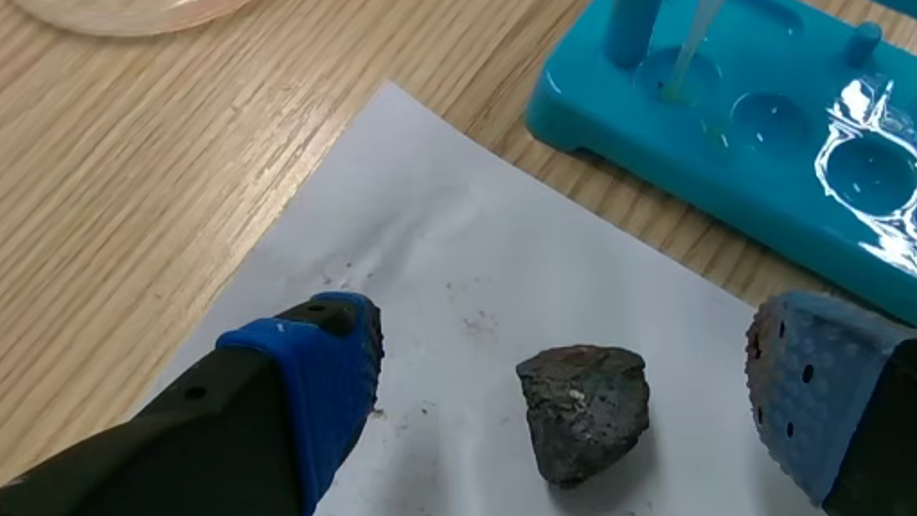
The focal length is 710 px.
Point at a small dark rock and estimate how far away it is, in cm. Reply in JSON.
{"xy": [587, 392], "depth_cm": 12.4}
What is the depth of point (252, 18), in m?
0.17
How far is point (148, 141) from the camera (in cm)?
16.2
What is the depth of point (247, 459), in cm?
8.8
